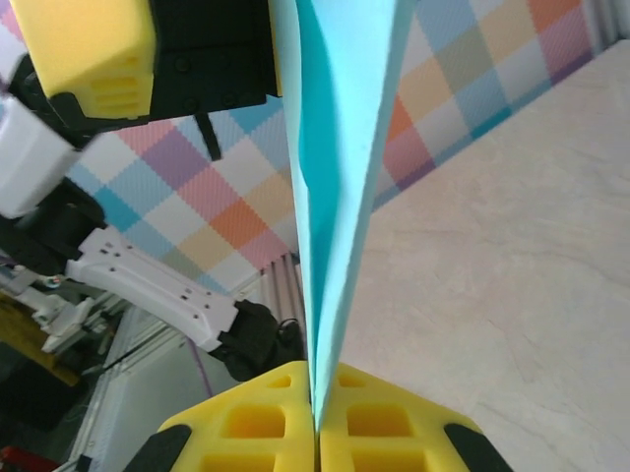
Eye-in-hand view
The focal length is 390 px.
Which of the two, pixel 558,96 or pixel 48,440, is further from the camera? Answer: pixel 48,440
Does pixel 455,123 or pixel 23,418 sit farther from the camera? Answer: pixel 23,418
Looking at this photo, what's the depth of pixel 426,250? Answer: 0.592 meters
